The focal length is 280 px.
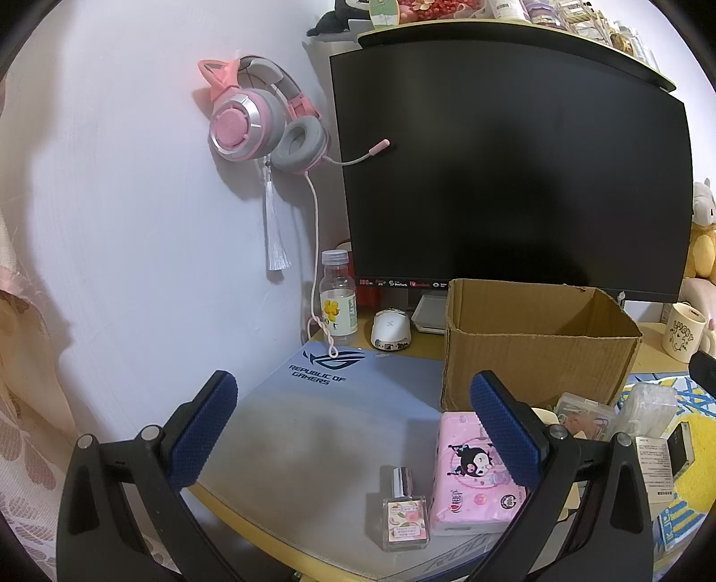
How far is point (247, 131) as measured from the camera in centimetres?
25.5

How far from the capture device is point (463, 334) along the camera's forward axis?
22.8 centimetres

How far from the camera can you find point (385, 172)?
344mm

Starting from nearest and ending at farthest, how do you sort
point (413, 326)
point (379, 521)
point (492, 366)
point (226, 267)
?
point (379, 521) → point (492, 366) → point (226, 267) → point (413, 326)

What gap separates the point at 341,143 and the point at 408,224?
0.148 metres

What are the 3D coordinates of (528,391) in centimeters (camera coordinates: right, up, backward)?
(17.0, -9.6, -21.8)

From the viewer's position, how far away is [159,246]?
0.804ft

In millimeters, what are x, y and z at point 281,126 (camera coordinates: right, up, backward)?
(-87, 199, -278)

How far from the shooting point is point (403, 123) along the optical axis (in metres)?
0.305

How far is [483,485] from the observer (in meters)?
0.142

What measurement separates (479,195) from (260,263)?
326 millimetres

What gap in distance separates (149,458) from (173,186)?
302 mm

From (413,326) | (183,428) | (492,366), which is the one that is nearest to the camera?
(183,428)

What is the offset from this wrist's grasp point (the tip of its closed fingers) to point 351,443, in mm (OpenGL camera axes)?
(-2, -113, -114)

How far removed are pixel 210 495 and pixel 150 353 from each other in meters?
0.162

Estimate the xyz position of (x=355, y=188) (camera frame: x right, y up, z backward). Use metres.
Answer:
(0.001, 0.147, -0.368)

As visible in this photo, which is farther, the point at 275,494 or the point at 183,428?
the point at 275,494

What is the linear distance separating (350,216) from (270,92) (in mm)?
272

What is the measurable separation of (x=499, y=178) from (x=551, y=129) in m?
0.108

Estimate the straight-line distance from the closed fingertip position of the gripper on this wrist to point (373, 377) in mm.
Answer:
231

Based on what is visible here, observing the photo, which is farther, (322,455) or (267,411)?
(267,411)

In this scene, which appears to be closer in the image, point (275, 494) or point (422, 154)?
point (275, 494)

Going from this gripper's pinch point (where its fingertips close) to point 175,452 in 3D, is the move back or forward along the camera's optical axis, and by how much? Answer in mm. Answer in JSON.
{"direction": "back", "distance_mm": 75}

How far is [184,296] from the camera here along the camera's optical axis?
0.280 metres

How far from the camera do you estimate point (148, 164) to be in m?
0.213

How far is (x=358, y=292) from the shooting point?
21.66 inches

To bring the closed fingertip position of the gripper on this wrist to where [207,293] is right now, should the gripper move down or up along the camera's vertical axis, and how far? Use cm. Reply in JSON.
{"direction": "up", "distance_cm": 3.5}
